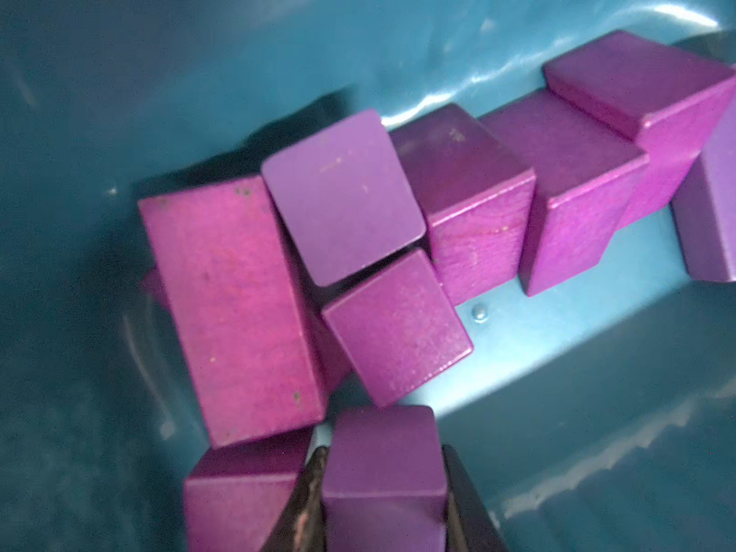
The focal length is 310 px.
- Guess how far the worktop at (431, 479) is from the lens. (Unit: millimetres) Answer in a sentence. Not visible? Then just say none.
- none
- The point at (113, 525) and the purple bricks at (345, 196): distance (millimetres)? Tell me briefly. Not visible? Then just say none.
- Around 96 mm, point to point.
